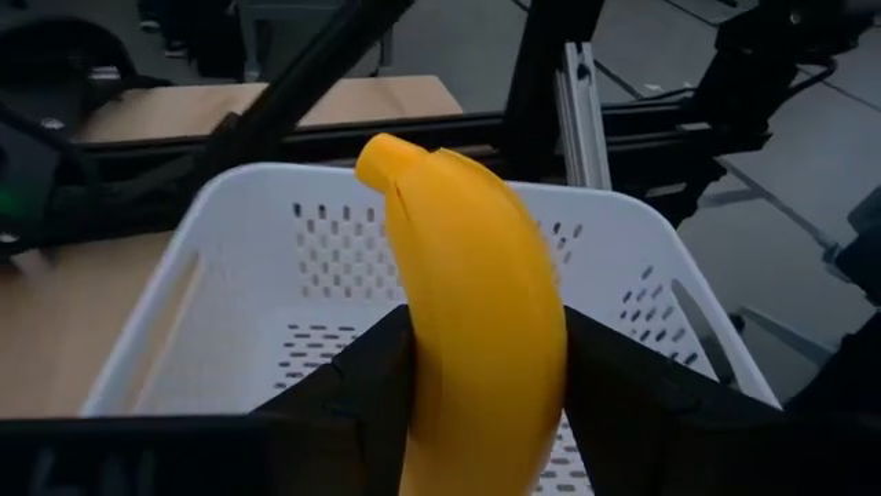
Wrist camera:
> how much to move the arm left or right and up or down so it lines up with the banana at (x=475, y=303)
Left 4 mm, up 18 mm.
> Depth to the banana at (x=475, y=303), please.
A. 208 mm
B. 132 mm
C. 53 mm
D. 84 mm
D
